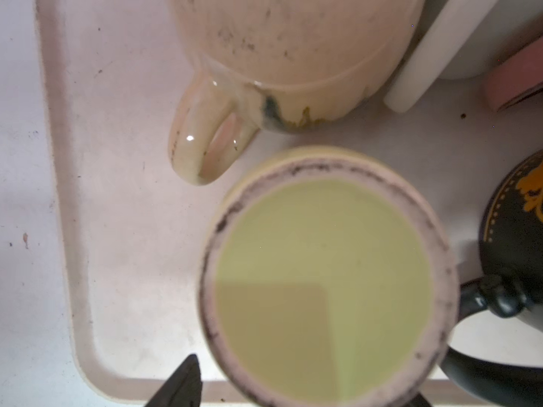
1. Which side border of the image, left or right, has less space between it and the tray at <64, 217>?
Left.
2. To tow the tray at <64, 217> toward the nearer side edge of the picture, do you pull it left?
Yes.
